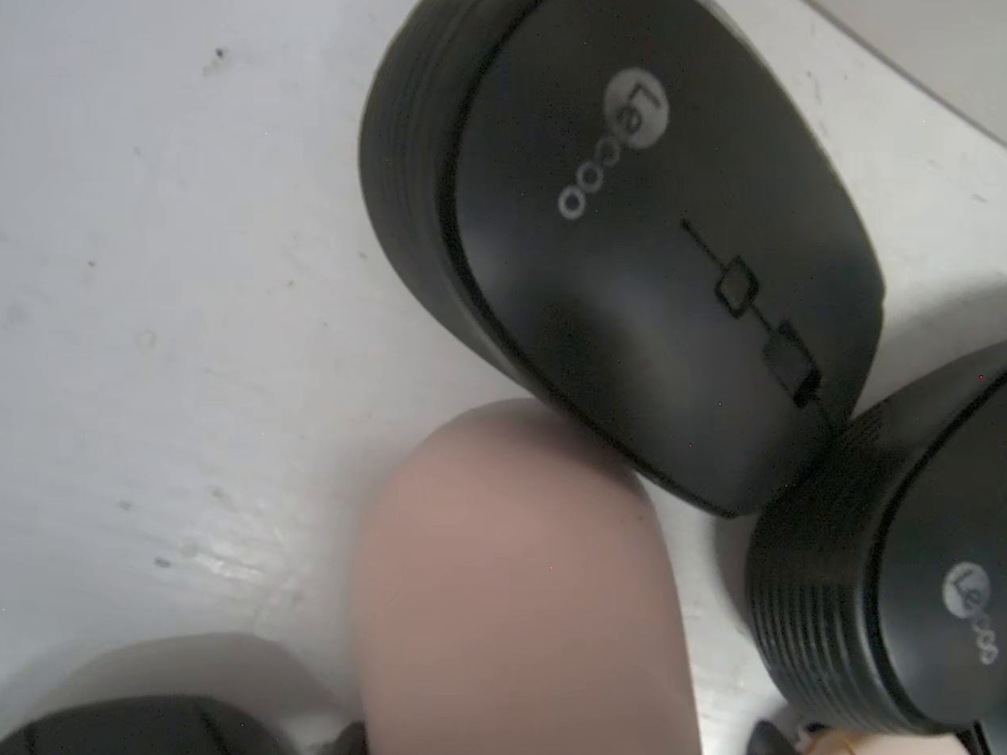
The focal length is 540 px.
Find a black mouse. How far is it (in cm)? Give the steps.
Location: (611, 210)
Endpoints: (503, 370), (759, 61)
Size in the image = sqrt((759 - 503)^2 + (370 - 61)^2) = 401 px
True size: about 5.5 cm
Distance = focal length * true size / size in the image = 540 * 5.5 / 401 = 7.4 cm
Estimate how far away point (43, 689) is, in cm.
9.5
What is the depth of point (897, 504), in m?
0.095
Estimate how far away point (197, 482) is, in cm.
9.5
